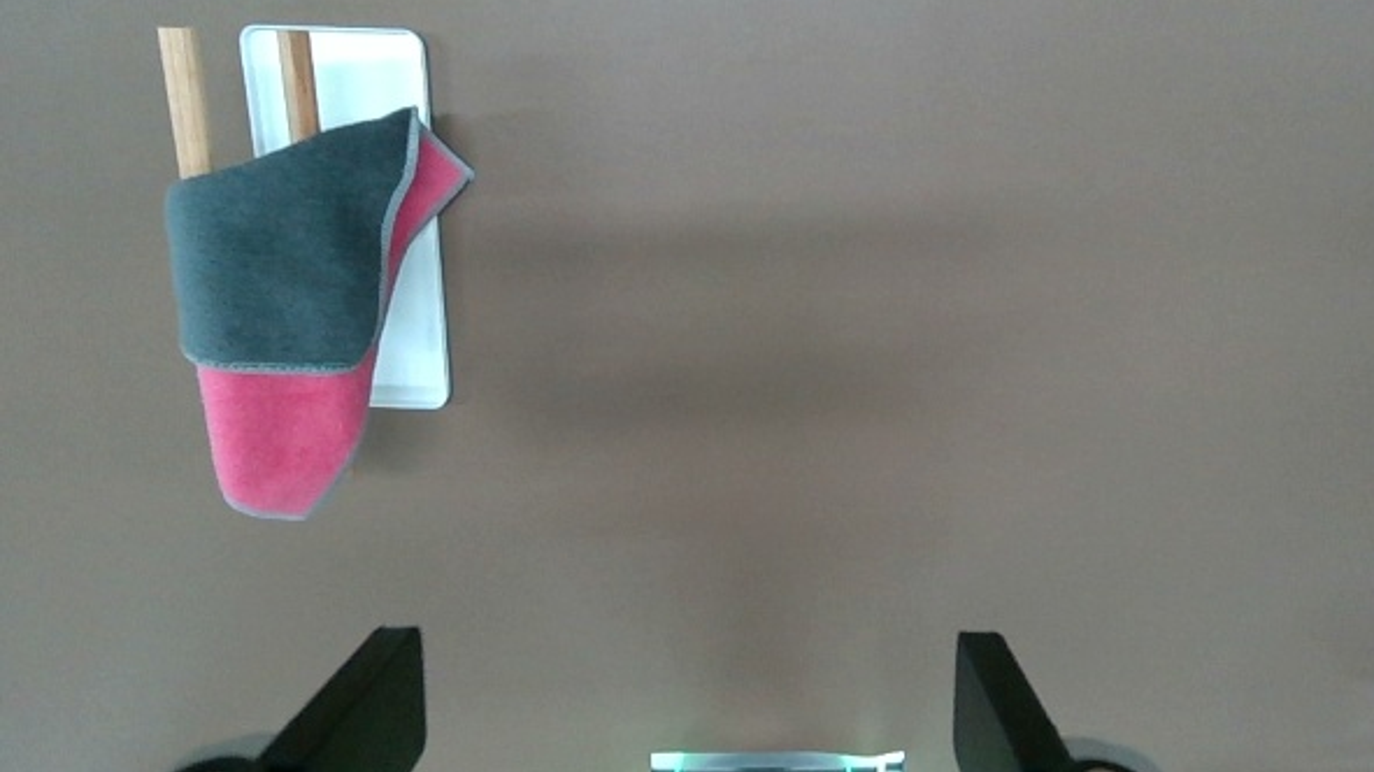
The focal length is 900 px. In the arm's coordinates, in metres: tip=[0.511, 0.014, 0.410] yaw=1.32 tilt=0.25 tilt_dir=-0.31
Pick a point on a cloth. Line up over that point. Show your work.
Cloth: pixel (291, 240)
Going straight down, the gripper lands at: (741, 189)
Error right in the image ≈ -0.221 m
Error up in the image ≈ 0.003 m
Image right, in the arm's axes = (cos(yaw), sin(yaw)) = (cos(1.32), sin(1.32)) = (0.248, 0.969)
Image up, in the arm's axes = (-sin(yaw), cos(yaw)) = (-0.969, 0.248)
Move = error right · image right + error up · image up = -0.221 · (0.248, 0.969) + 0.003 · (-0.969, 0.248) = (-0.058, -0.213) m
Goal = tip + move = (0.511, 0.014) + (-0.058, -0.213) = (0.453, -0.199) m
Distance to move = √((-0.058)² + (-0.213)²) = 0.221 m
Lined up already (within 0.02 m)? 0.221 ≥ 0.02, so no
